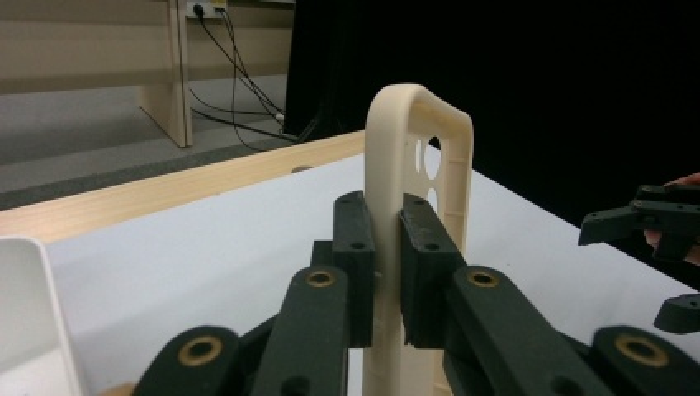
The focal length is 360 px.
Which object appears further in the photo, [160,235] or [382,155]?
[160,235]

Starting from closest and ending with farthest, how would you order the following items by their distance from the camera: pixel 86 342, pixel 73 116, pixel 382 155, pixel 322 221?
pixel 382 155 → pixel 86 342 → pixel 322 221 → pixel 73 116

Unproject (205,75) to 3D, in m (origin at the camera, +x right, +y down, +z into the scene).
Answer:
(-0.611, -0.522, 1.512)

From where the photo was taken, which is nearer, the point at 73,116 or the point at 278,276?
the point at 278,276

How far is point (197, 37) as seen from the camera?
4.585 feet

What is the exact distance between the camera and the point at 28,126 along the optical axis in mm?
1536

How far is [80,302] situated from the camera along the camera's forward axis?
0.900 feet

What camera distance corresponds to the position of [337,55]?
4.275 feet

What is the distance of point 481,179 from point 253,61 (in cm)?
133.8

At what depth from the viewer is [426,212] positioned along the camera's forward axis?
9.9 cm

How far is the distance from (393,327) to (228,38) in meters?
1.630

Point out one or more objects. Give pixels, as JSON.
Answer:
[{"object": "smooth beige rubbery phone case", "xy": [416, 134]}]

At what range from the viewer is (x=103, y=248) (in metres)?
0.322

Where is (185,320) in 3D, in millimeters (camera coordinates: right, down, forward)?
(-130, 97, 282)

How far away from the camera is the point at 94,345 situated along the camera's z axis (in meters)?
0.251

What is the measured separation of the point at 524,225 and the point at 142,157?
5.037 ft

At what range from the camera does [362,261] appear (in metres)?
0.078

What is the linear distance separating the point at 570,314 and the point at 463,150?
29.4 centimetres
